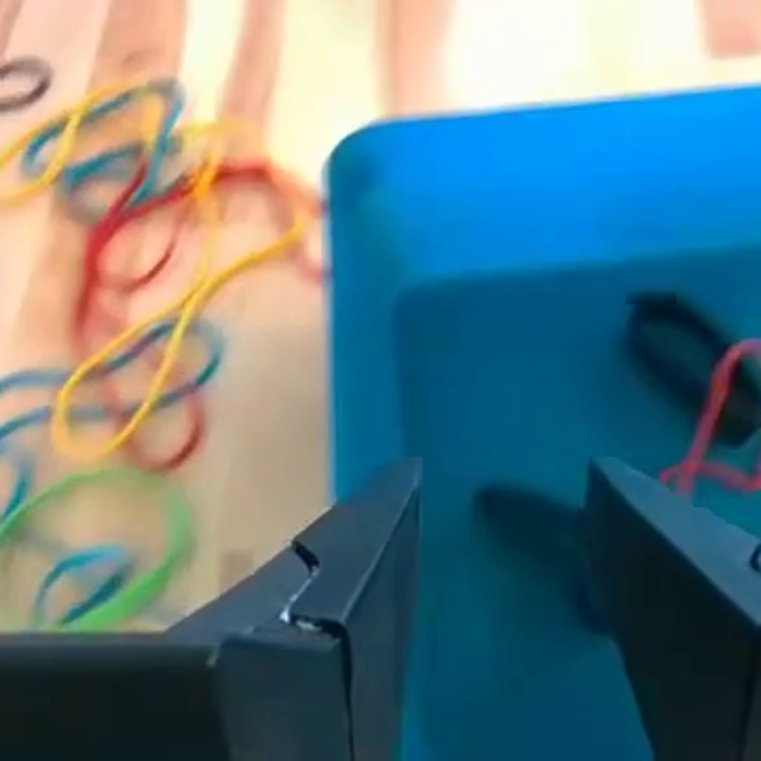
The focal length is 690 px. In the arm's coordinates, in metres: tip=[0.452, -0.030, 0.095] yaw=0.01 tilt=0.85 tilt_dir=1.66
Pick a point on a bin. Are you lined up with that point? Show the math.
Bin: pixel (669, 180)
Spot straight below the gripper: (519, 608)
Error right in the image ≈ 0.055 m
Error up in the image ≈ 0.129 m
Image right, in the arm's axes = (cos(yaw), sin(yaw)) = (cos(0.01), sin(0.01)) = (1.000, 0.010)
Image up, in the arm's axes = (-sin(yaw), cos(yaw)) = (-0.010, 1.000)
Move = error right · image right + error up · image up = 0.055 · (1.000, 0.010) + 0.129 · (-0.010, 1.000) = (0.054, 0.130) m
Goal = tip + move = (0.452, -0.030) + (0.054, 0.130) = (0.506, 0.100) m
Length of the move = √(0.054² + 0.130²) = 0.141 m
Lined up (within 0.02 m)? 0.141 ≥ 0.02, so no
